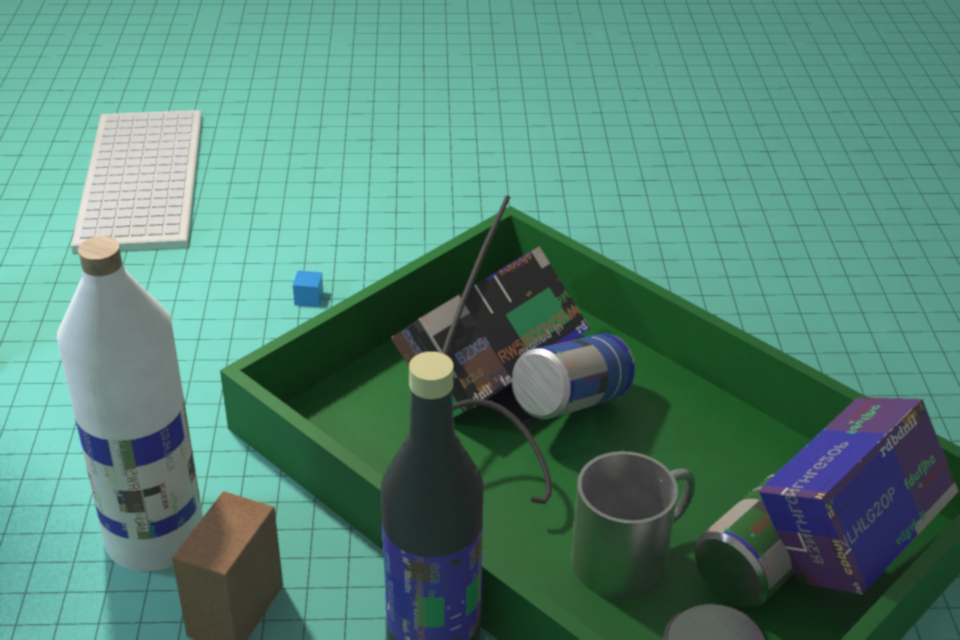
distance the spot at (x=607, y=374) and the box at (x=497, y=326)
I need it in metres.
0.12m
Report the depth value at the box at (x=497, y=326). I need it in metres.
1.29m
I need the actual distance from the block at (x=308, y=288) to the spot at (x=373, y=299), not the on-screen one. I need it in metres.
0.11m
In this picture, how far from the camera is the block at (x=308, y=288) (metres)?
1.44m
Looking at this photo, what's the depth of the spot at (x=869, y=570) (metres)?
1.07m
